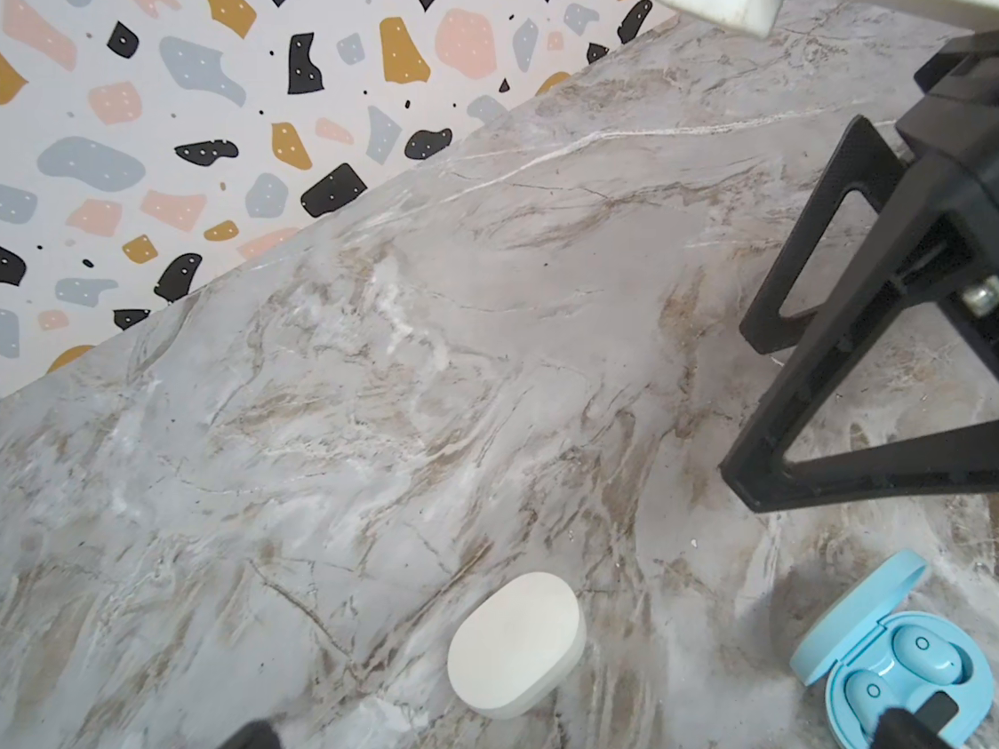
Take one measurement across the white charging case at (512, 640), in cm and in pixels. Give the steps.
Real span ≈ 4.3 cm
Edge pixels: (480, 605), (555, 685)
Apparent span = √((555 - 480)² + (685 - 605)²) = 110 px
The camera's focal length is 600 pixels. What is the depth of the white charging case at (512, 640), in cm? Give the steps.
Distance from the camera = focal length · real span / apparent span = 600 · 4.3 / 110 = 23.5 cm
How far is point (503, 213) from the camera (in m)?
0.474
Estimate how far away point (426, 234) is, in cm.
48.0
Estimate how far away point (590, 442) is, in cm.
32.2
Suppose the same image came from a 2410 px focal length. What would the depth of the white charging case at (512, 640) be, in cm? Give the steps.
Distance from the camera = focal length · real span / apparent span = 2410 · 4.3 / 110 = 94.2 cm
